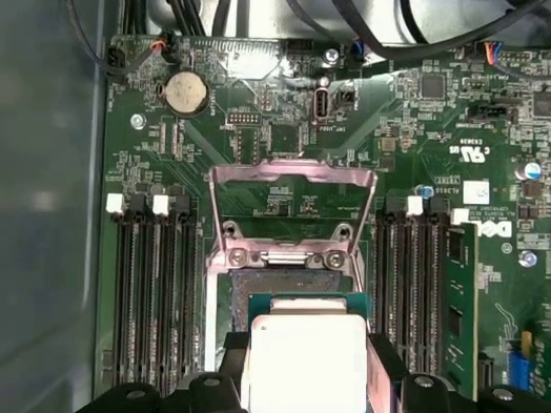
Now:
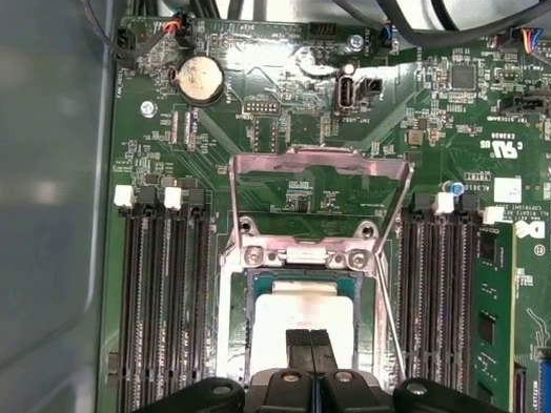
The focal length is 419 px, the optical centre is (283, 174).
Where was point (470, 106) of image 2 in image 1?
[440, 114]
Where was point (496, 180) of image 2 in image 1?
[465, 183]
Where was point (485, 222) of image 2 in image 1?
[452, 223]
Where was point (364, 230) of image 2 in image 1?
[341, 232]
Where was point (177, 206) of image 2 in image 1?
[165, 212]
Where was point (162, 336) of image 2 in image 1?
[153, 334]
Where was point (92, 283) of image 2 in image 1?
[87, 285]
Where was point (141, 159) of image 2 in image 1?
[132, 168]
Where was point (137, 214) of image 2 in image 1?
[128, 220]
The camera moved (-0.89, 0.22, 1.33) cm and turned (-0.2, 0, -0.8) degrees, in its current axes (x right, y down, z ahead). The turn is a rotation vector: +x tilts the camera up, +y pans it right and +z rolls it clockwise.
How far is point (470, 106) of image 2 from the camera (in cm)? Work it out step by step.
Match in image 1: (440, 114)
Lens distortion: small
Corrected for the turn = (440, 114) rotated by (0.2, 0, 0.8) degrees = (441, 115)
Parallax in x = 441 - 470 = -29 px
Pixels from centre = 441 - 283 = 158 px
Depth = (focal length * move right - pixels from centre * move ahead) / parallax = (419 * (-0.89) - 158 * 1.33) / (-29) = (-372.91 - 210.14) / (-29) = -583.05 / (-29) = 20.1 cm
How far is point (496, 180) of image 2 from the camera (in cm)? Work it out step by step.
Match in image 1: (465, 183)
Lens distortion: small
Corrected for the turn = (465, 183) rotated by (0.2, 0, 0.8) degrees = (465, 184)
Parallax in x = 465 - 496 = -31 px
Pixels from centre = 465 - 283 = 182 px
Depth = (focal length * move right - pixels from centre * move ahead) / parallax = (419 * (-0.89) - 182 * 1.33) / (-31) = (-372.91 - 242.06) / (-31) = -614.97 / (-31) = 19.8 cm
